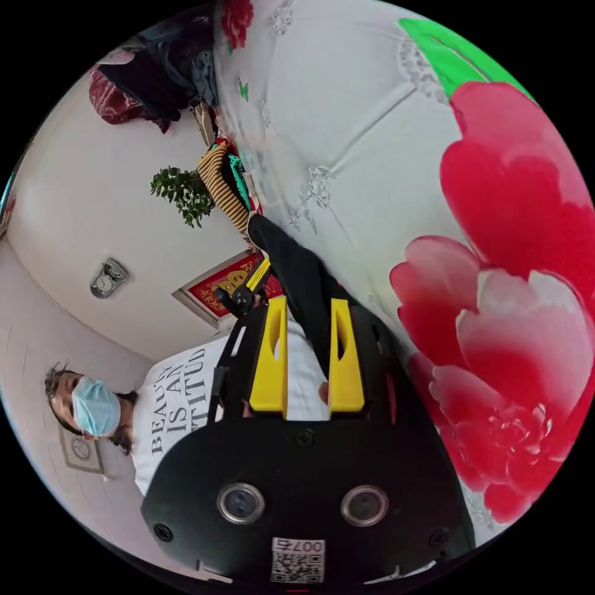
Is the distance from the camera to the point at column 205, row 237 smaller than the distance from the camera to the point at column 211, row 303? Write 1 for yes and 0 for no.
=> 1
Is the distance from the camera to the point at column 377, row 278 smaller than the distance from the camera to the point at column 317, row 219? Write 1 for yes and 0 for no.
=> 1
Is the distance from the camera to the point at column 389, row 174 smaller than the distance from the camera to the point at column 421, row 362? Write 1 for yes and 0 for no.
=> 1
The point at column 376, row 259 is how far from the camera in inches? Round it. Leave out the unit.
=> 4
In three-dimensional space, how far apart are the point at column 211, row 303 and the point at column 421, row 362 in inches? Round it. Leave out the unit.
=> 107
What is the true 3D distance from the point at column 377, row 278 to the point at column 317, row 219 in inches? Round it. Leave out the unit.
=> 4
